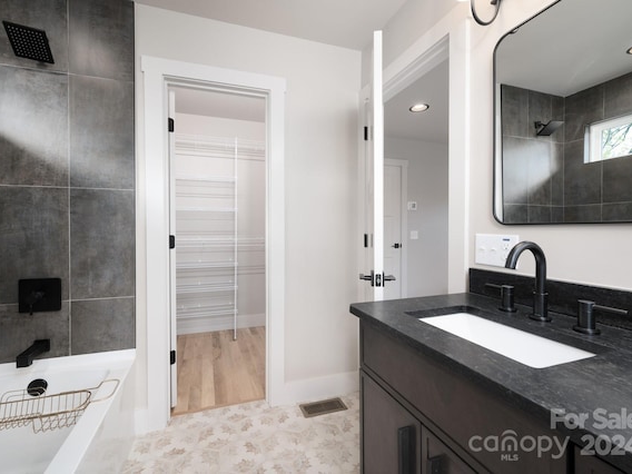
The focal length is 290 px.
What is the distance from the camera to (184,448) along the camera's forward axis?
1.62 metres

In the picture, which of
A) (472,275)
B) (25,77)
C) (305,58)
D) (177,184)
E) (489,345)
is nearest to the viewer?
(489,345)

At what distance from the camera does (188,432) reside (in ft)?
5.73

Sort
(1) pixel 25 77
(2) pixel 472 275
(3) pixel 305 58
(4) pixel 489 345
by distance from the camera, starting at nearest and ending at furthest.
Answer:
(4) pixel 489 345
(2) pixel 472 275
(1) pixel 25 77
(3) pixel 305 58

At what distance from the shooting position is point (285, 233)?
2054 millimetres

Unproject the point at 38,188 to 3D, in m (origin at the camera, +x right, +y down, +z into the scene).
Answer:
(-1.53, -0.27, 1.58)

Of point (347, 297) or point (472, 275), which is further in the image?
point (347, 297)

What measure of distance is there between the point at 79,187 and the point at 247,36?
1.41m

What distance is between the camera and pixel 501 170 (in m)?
1.20

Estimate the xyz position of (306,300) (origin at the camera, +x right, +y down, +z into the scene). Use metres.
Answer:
(-0.07, 0.46, 2.14)

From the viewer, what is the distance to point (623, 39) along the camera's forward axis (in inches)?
33.7

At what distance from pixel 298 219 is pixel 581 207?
1.50m

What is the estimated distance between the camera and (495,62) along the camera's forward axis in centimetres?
120

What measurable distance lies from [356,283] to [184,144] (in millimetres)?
2434

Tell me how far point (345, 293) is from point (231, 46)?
1.87m

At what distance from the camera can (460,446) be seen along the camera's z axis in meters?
0.67

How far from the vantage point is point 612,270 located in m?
0.88

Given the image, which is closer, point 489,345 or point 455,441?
point 455,441

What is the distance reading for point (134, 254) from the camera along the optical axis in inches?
68.9

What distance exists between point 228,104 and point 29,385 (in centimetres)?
267

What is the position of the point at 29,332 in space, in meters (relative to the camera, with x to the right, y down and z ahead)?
(-1.59, 0.53, 1.59)

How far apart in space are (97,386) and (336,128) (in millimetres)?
2186

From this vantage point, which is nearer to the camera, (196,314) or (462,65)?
(462,65)
